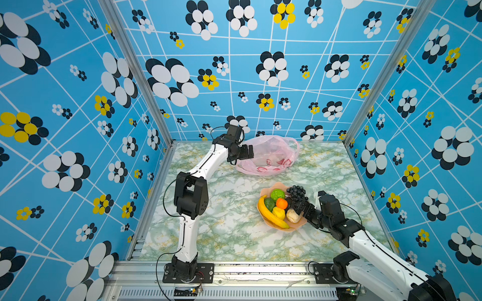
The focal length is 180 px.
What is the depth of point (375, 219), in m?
0.903
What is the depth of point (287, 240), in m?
0.836
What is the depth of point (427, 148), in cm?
70.8
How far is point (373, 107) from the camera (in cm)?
101.5
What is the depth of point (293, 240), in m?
0.835
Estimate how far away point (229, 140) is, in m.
0.717
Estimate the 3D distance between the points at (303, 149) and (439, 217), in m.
0.674
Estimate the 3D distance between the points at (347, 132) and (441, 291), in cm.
94.5
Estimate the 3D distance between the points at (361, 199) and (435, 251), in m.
0.342
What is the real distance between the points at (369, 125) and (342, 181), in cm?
34.7
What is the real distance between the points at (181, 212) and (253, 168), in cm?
47.5
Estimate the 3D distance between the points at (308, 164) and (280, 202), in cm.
37.6
